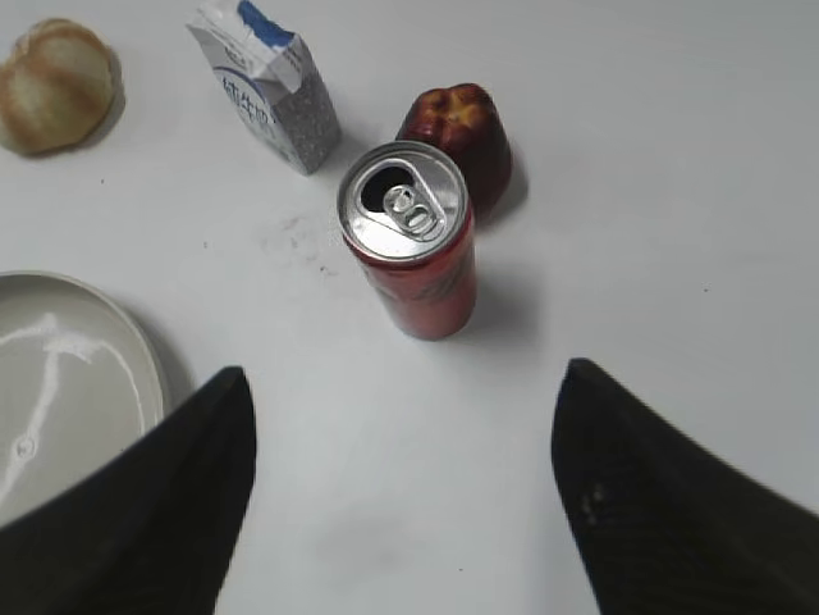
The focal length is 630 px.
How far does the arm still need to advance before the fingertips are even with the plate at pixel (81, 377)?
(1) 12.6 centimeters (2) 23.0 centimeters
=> 2
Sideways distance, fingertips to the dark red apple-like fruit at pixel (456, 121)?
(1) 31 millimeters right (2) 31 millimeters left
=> 1
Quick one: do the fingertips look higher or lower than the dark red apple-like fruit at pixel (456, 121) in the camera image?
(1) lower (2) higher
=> 1
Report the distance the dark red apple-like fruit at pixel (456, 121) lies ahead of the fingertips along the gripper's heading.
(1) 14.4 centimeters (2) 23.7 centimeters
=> 2
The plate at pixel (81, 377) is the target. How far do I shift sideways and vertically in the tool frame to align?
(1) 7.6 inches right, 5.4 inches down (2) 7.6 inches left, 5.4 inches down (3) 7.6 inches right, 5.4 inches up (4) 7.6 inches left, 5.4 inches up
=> 2
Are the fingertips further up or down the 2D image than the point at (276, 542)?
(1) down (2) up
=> 2
